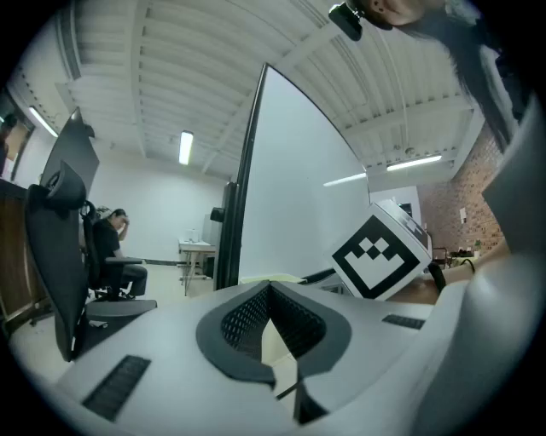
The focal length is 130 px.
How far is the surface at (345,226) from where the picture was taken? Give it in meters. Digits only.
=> 0.719
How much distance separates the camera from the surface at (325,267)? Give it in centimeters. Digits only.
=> 56.0
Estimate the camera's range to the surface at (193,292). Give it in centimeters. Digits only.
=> 174.1
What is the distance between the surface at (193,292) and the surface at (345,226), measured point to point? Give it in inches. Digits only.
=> 92.9
